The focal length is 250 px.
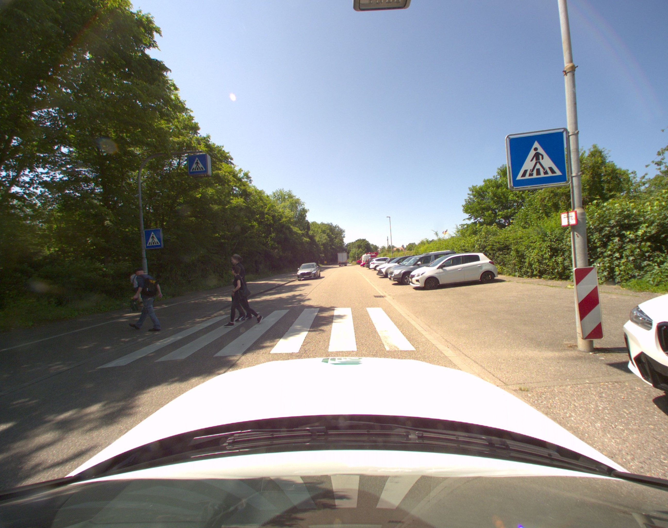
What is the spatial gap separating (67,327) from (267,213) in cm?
3173

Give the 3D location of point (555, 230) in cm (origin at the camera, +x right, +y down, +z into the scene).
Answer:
(859, -127, 989)

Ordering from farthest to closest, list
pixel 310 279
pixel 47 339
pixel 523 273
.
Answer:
pixel 310 279, pixel 523 273, pixel 47 339

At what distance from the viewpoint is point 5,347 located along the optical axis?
5.53 meters

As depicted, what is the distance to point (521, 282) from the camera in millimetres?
10198

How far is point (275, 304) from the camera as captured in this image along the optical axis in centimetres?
987

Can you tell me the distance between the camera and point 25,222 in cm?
740

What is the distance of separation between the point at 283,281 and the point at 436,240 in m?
15.2

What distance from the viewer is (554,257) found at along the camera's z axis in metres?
9.74

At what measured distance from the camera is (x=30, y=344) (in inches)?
227

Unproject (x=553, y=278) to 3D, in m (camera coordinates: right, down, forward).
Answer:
(8.69, 0.61, 10.09)

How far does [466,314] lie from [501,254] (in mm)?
9041

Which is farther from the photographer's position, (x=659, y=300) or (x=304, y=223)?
(x=304, y=223)

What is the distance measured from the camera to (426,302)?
8.30 metres

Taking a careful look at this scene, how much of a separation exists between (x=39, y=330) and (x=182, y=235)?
9.62m

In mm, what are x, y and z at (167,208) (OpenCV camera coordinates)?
(-12920, -3985, 18811)

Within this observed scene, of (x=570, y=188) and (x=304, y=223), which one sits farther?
(x=304, y=223)

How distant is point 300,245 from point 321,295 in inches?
1582

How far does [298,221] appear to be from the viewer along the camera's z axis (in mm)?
62304

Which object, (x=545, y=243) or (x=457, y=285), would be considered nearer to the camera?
(x=545, y=243)

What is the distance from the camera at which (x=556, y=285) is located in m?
8.59

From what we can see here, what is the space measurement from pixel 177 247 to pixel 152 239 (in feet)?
19.1

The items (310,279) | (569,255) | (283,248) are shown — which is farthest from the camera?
(283,248)
